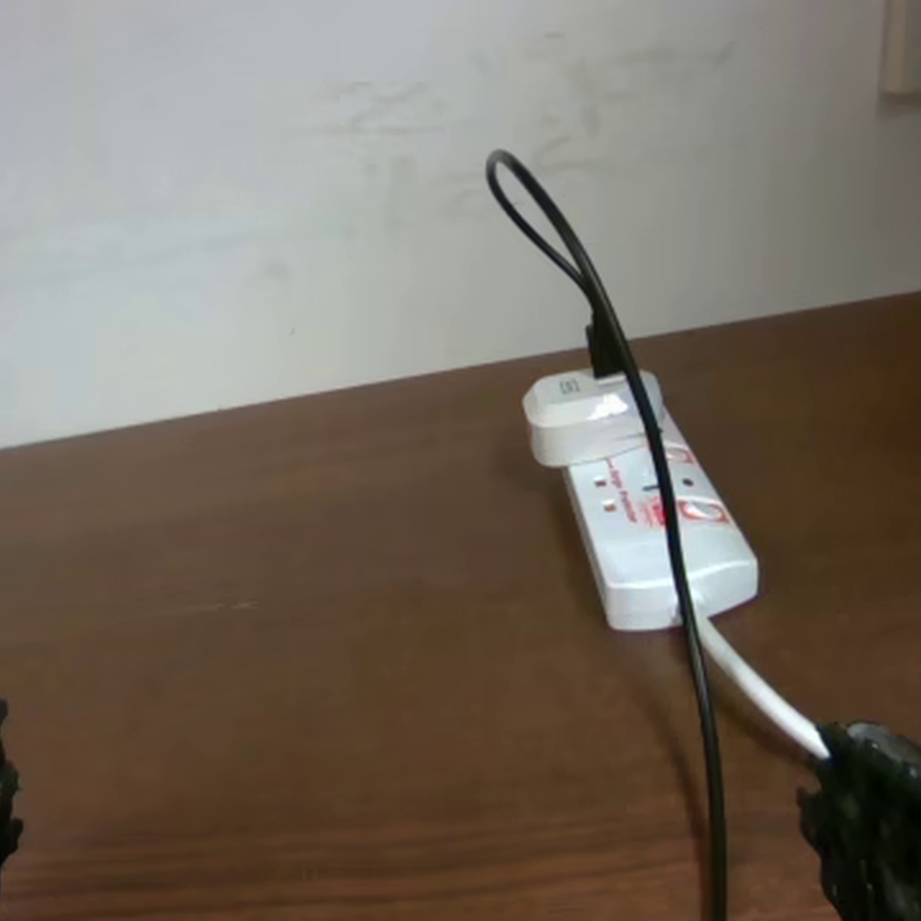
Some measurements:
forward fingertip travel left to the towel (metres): Can't see any towel
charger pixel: 704,669
